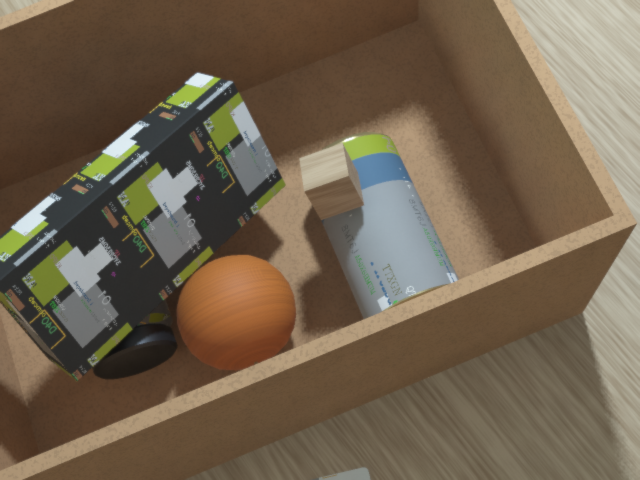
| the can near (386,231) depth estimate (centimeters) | 58 |
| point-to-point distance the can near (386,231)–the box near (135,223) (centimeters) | 15 |
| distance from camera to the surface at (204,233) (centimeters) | 59 |
